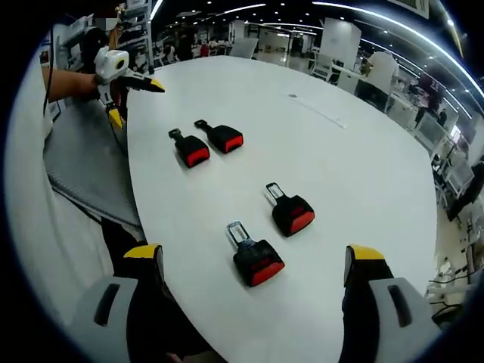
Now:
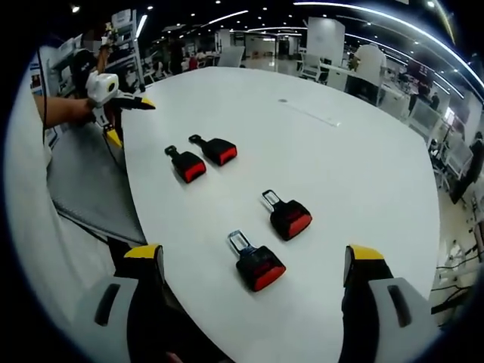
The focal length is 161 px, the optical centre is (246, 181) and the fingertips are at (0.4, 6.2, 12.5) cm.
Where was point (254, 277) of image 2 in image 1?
[251, 272]
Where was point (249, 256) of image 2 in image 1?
[247, 250]
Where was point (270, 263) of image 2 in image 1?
[269, 258]
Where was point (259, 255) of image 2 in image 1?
[258, 249]
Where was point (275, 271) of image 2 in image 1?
[274, 266]
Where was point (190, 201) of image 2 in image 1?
[191, 187]
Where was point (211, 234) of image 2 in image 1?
[210, 223]
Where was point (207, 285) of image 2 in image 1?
[204, 278]
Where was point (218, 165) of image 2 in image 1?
[222, 152]
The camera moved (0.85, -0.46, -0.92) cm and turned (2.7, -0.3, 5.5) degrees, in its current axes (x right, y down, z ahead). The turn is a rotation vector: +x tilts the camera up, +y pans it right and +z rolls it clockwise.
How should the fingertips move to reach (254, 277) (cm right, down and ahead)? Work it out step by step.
Same point in image 1: (251, 272)
Lens distortion: too large to triangulate
Depth by eye ≈ 16.8 cm
Right of the camera ≈ 1.0 cm
Down from the camera ≈ 11.6 cm
Offset = (right, down, depth) − fingertips = (1.0, 11.6, 16.8) − (0.4, 6.2, 12.5) = (0.6, 5.4, 4.3) cm
Would the fingertips close on that exact spot? no
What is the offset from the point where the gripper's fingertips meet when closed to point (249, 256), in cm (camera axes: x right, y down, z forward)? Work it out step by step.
Same point in image 1: (247, 250)
Lens distortion: small
Without the rotation = (247, 250) rotated by (-2.7, 0.3, -5.5) degrees = (255, 259)
Parallax in x = 255 − 249 = 6 px, too small to triangulate
Depth by eye ≈ 19.1 cm
Right of the camera ≈ 0.4 cm
Down from the camera ≈ 9.8 cm
Offset = (right, down, depth) − fingertips = (0.4, 9.8, 19.1) − (0.4, 6.2, 12.5) = (0.0, 3.6, 6.6) cm
Would the fingertips close on that exact spot? no
